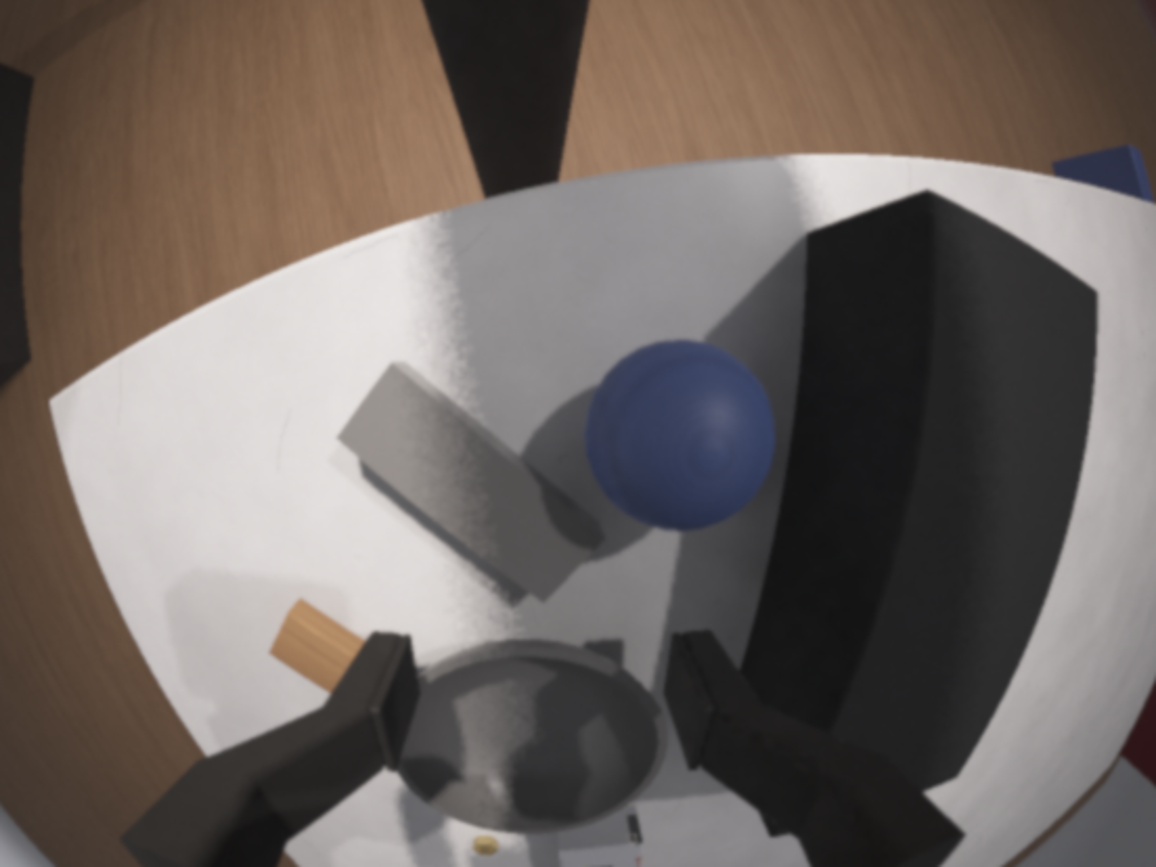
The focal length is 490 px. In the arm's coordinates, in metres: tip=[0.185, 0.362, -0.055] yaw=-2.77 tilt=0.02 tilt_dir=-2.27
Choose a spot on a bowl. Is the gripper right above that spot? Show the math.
Bowl: pixel (530, 738)
Spot straight below the gripper: (541, 650)
Error right in the image ≈ -0.003 m
Error up in the image ≈ -0.047 m
Image right, in the arm's axes = (cos(yaw), sin(yaw)) = (cos(-2.77), sin(-2.77)) = (-0.932, -0.363)
Image up, in the arm's axes = (-sin(yaw), cos(yaw)) = (0.363, -0.932)
Move = error right × image right + error up × image up = -0.003 × (-0.932, -0.363) + (-0.047) × (0.363, -0.932) = (-0.014, 0.045) m
Target = tip + move = (0.185, 0.362) + (-0.014, 0.045) = (0.171, 0.407) m
Length of the move = √((-0.014)² + 0.045²) = 0.047 m
Lined up (within 0.02 m)? 0.047 ≥ 0.02, so no
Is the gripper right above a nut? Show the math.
Nut: pixel (484, 845)
Spot straight below the gripper: (541, 650)
Error right in the image ≈ -0.024 m
Error up in the image ≈ -0.114 m
Image right, in the arm's axes = (cos(yaw), sin(yaw)) = (cos(-2.77), sin(-2.77)) = (-0.932, -0.363)
Image up, in the arm's axes = (-sin(yaw), cos(yaw)) = (0.363, -0.932)
Move = error right × image right + error up × image up = -0.024 × (-0.932, -0.363) + (-0.114) × (0.363, -0.932) = (-0.019, 0.115) m
Target = tip + move = (0.185, 0.362) + (-0.019, 0.115) = (0.166, 0.477) m
Length of the move = √((-0.019)² + 0.115²) = 0.117 m
Lined up (within 0.02 m)? 0.117 ≥ 0.02, so no
